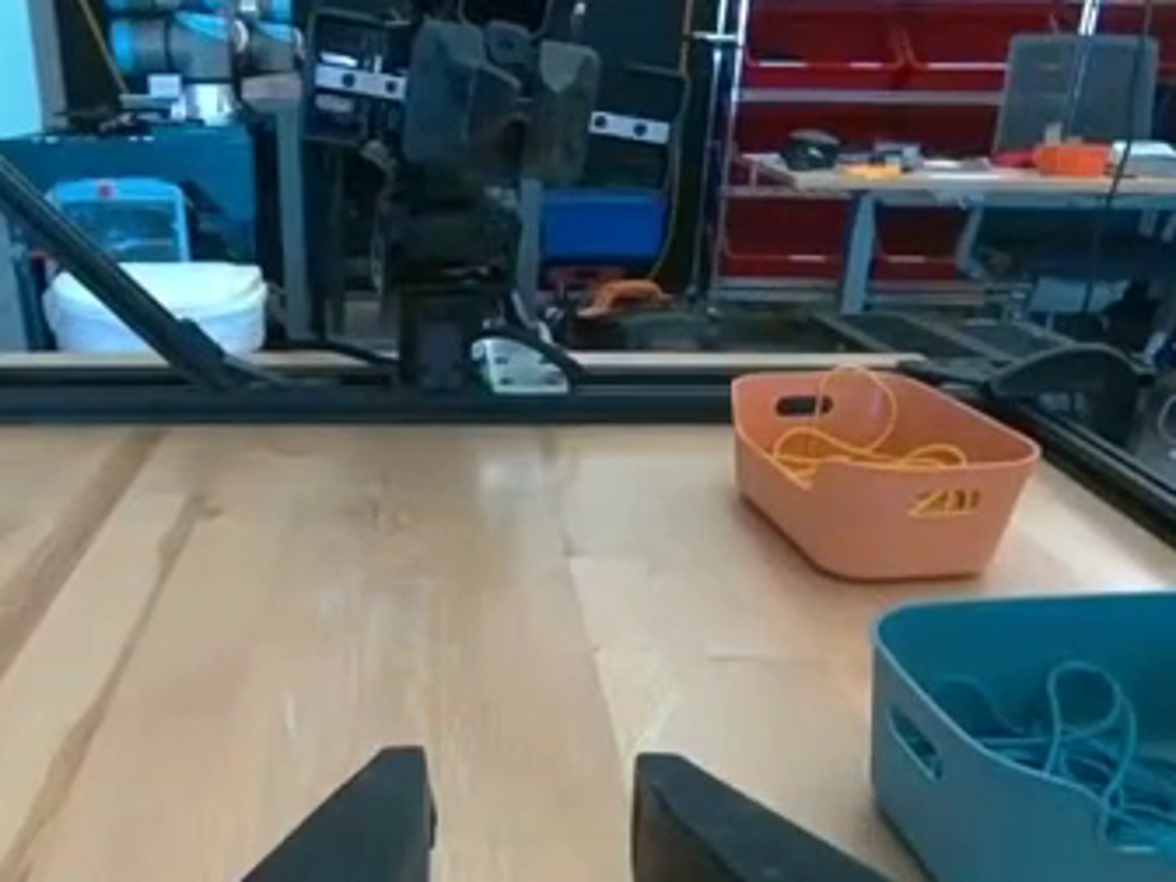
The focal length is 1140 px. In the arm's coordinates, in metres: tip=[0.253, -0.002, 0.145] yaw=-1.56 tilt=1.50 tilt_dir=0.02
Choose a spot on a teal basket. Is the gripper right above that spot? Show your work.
Teal basket: at (1142, 866)
Where the gripper would land: below the image
Offset right in the image ≈ 0.170 m
Offset up in the image ≈ 0.146 m
Image right, in the arm's axes = (cos(yaw), sin(yaw)) = (cos(-1.56), sin(-1.56)) = (0.011, -1.000)
Image up, in the arm's axes = (-sin(yaw), cos(yaw)) = (1.000, 0.011)
Move = offset right × image right + offset up × image up = 0.170 × (0.011, -1.000) + 0.146 × (1.000, 0.011) = (0.148, -0.168) m
Goal = tip + move = (0.253, -0.002) + (0.148, -0.168) = (0.401, -0.170) m
Distance to move = √(0.148² + (-0.168)²) = 0.224 m
Lined up (within 0.02 m)? 0.224 ≥ 0.02, so no
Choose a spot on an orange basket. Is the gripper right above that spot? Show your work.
Orange basket: at (887, 477)
Where the gripper would land: below the image
Offset right in the image ≈ 0.182 m
Offset up in the image ≈ 0.379 m
Image right, in the arm's axes = (cos(yaw), sin(yaw)) = (cos(-1.56), sin(-1.56)) = (0.011, -1.000)
Image up, in the arm's axes = (-sin(yaw), cos(yaw)) = (1.000, 0.011)
Move = offset right × image right + offset up × image up = 0.182 × (0.011, -1.000) + 0.379 × (1.000, 0.011) = (0.381, -0.178) m
Goal = tip + move = (0.253, -0.002) + (0.381, -0.178) = (0.634, -0.180) m
Distance to move = √(0.381² + (-0.178)²) = 0.421 m
Lined up (within 0.02 m)? 0.421 ≥ 0.02, so no
